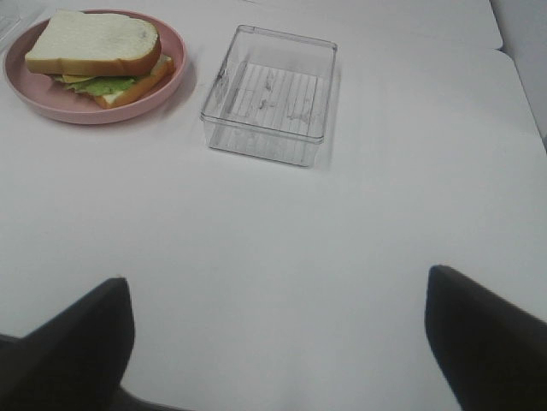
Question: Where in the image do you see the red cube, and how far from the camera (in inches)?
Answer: not in the image

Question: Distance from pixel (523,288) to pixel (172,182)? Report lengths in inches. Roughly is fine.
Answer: 14 inches

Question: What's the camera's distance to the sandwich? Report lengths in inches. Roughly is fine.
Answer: 19 inches

